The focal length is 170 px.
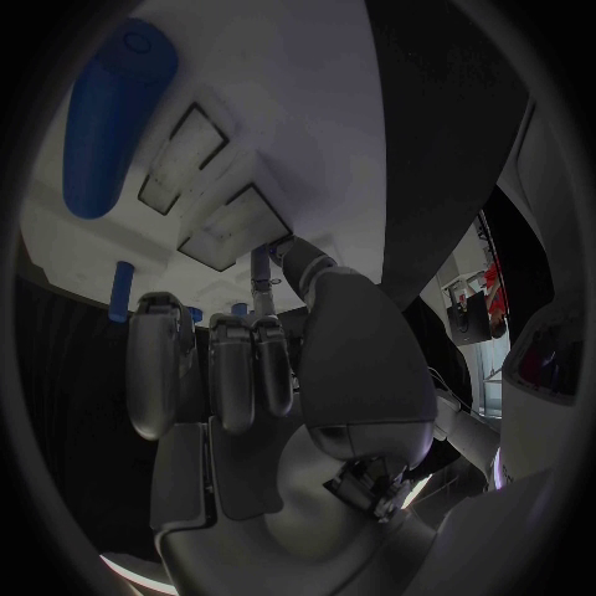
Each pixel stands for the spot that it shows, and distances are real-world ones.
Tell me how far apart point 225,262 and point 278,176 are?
0.06 meters

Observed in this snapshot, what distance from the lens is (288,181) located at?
8.8 cm

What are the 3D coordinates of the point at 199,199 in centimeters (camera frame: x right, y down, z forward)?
(-5.8, -4.8, 8.6)

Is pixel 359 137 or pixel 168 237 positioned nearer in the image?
pixel 359 137

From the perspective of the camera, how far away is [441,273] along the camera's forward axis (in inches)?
46.69

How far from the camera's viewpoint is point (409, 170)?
0.271 feet

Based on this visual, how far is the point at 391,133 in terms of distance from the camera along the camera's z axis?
0.06m

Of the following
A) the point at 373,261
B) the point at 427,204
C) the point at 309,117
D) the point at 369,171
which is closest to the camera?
the point at 309,117

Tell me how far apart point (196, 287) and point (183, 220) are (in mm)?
101

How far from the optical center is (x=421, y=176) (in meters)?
0.09

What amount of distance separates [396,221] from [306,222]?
84mm

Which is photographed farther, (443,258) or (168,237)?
(443,258)

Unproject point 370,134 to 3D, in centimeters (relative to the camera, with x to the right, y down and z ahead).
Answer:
(3.9, -6.7, 6.5)

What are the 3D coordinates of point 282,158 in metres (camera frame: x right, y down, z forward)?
(-0.006, -0.058, 0.075)

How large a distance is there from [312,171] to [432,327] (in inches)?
59.63

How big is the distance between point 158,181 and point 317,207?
0.331 feet

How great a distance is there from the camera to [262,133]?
0.06 meters

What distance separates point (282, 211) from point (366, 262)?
0.14m

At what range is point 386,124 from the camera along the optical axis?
0.06 metres

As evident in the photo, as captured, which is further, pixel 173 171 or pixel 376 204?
pixel 376 204

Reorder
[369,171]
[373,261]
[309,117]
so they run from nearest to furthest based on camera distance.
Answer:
1. [309,117]
2. [369,171]
3. [373,261]

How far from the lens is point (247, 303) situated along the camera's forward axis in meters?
0.24

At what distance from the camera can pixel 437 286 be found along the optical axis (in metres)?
1.21
